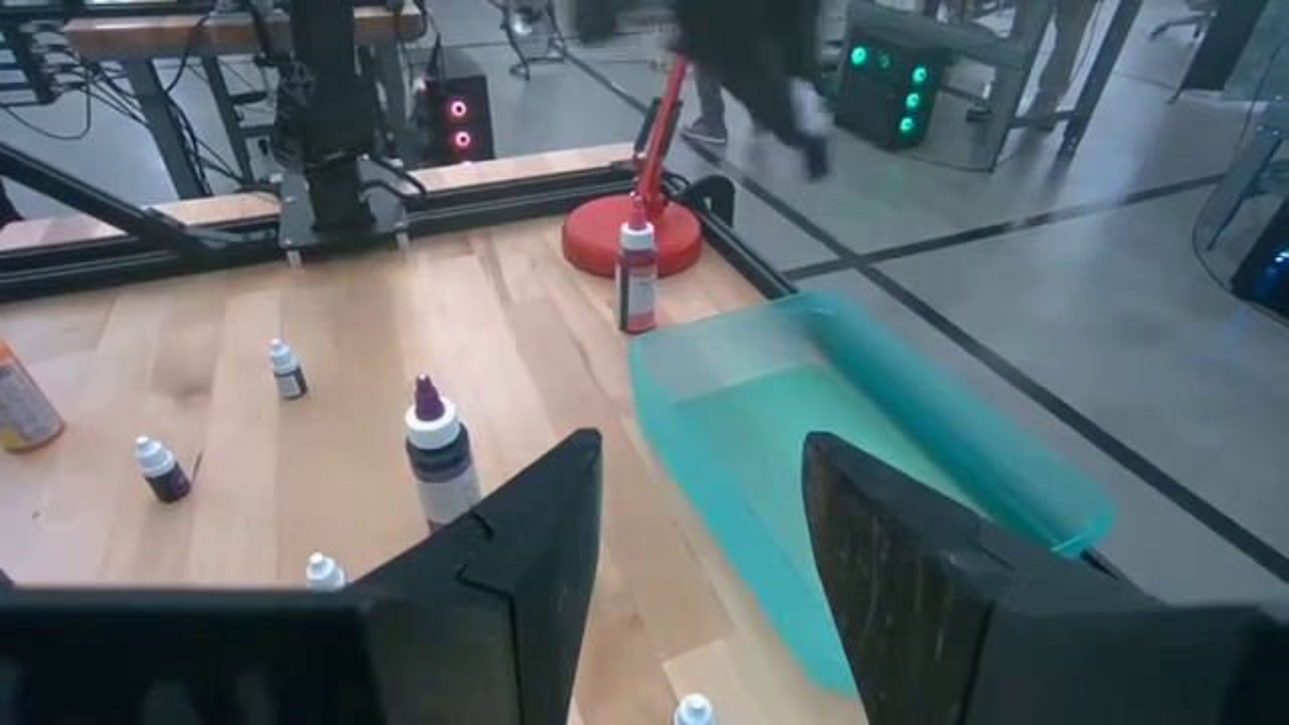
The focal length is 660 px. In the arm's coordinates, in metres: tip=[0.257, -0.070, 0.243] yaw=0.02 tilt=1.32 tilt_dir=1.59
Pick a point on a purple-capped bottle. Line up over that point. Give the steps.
Purple-capped bottle: at (440, 460)
Going straight down, the gripper lands: below the image
Gap right in the image ≈ -0.121 m
Gap up in the image ≈ 0.184 m
Image right, in the arm's axes = (cos(yaw), sin(yaw)) = (cos(0.02), sin(0.02)) = (1.000, 0.020)
Image up, in the arm's axes = (-sin(yaw), cos(yaw)) = (-0.020, 1.000)
Move = gap right × image right + gap up × image up = -0.121 × (1.000, 0.020) + 0.184 × (-0.020, 1.000) = (-0.125, 0.182) m
Goal = tip + move = (0.257, -0.070) + (-0.125, 0.182) = (0.132, 0.112) m
Length of the move = √((-0.125)² + 0.182²) = 0.221 m
Lined up before the move (within 0.02 m)? 0.221 ≥ 0.02, so no
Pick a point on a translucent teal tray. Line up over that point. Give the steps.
Translucent teal tray: at (776, 371)
Going straight down, the gripper lands: below the image
Gap right in the image ≈ 0.098 m
Gap up in the image ≈ 0.358 m
Image right, in the arm's axes = (cos(yaw), sin(yaw)) = (cos(0.02), sin(0.02)) = (1.000, 0.020)
Image up, in the arm's axes = (-sin(yaw), cos(yaw)) = (-0.020, 1.000)
Move = gap right × image right + gap up × image up = 0.098 × (1.000, 0.020) + 0.358 × (-0.020, 1.000) = (0.091, 0.360) m
Goal = tip + move = (0.257, -0.070) + (0.091, 0.360) = (0.348, 0.290) m
Length of the move = √(0.091² + 0.360²) = 0.371 m
Lined up before the move (within 0.02 m)? 0.371 ≥ 0.02, so no
